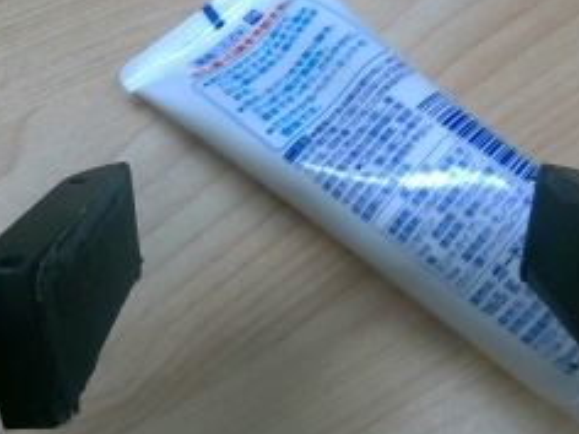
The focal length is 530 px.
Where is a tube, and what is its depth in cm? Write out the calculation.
Pixel: (386, 177)
Edge pixels: (409, 293), (514, 151)
Size in pixels = sqrt((514 - 409)^2 + (293 - 151)^2) = 177 px
Physical size: about 4.0 cm
Distance = focal length * physical size / size in pixels = 530 * 4.0 / 177 = 12.0 cm
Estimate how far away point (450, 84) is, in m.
0.156
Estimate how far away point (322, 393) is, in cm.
12.9
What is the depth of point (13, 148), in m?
0.139
